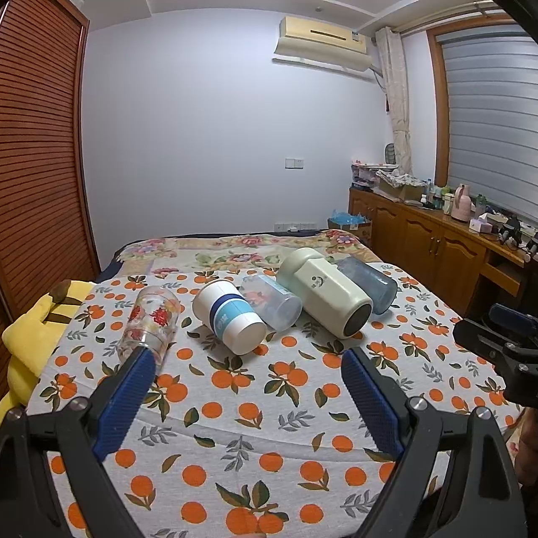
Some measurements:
If this photo were rotated a quarter turn counterclockwise, would the paper cup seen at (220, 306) end up below or above the yellow plush toy?
above
Suppose both were swapped for identical balls at the same spots. Which ball would appear tinier, the yellow plush toy or the paper cup?
the yellow plush toy
Where would you grab the yellow plush toy, its left or right side, to pull it in toward the middle of the image?
right
If a function returns true when its first argument is farther from the camera, does `check(the yellow plush toy, the paper cup)` return true?
yes
